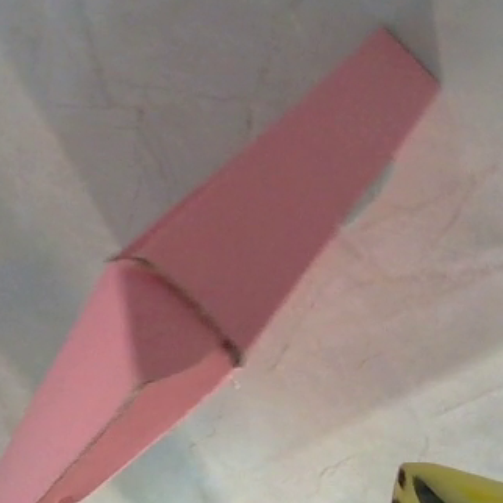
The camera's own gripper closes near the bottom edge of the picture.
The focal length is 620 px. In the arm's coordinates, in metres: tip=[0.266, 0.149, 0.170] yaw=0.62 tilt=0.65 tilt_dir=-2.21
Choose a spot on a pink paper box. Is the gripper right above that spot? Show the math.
Pink paper box: pixel (175, 310)
Going straight down, the gripper lands at: (473, 132)
Error right in the image ≈ -0.020 m
Error up in the image ≈ 0.010 m (measured parallel to the ground, though from here the point appears below the landing spot)
Image right, in the arm's axes = (cos(yaw), sin(yaw)) = (cos(0.62), sin(0.62)) = (0.814, 0.581)
Image up, in the arm's axes = (-sin(yaw), cos(yaw)) = (-0.581, 0.814)
Move = error right × image right + error up × image up = -0.020 × (0.814, 0.581) + 0.010 × (-0.581, 0.814) = (-0.022, -0.003) m
Goal = tip + move = (0.266, 0.149) + (-0.022, -0.003) = (0.244, 0.146) m
Distance to move = √((-0.022)² + (-0.003)²) = 0.022 m
Lined up (within 0.02 m)? 0.022 ≥ 0.02, so no
